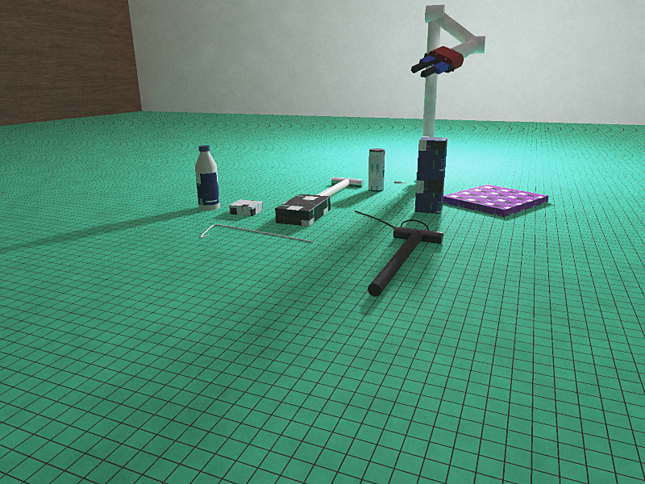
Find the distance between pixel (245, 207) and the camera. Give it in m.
1.33
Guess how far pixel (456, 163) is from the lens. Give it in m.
2.06
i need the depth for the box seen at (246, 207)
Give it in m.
1.32
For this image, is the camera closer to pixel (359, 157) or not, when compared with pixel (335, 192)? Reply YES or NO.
NO
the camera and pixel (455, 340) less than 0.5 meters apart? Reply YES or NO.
NO
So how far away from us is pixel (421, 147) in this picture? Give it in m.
1.30
